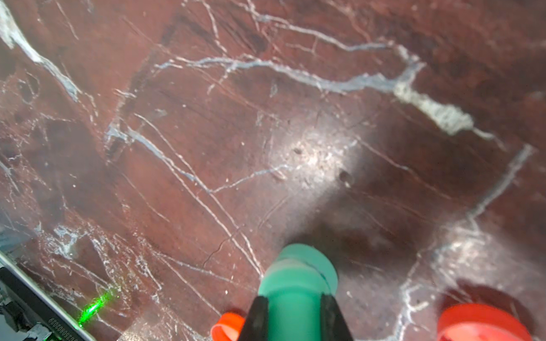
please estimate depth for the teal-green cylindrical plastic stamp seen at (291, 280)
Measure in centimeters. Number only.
9.6
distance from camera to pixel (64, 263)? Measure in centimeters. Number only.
24.0
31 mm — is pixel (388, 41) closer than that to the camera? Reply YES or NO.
NO.
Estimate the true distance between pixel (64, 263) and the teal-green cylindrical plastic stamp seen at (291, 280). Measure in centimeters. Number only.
22.5
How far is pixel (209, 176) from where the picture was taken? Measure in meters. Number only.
0.120
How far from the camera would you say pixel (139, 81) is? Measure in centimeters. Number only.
11.6
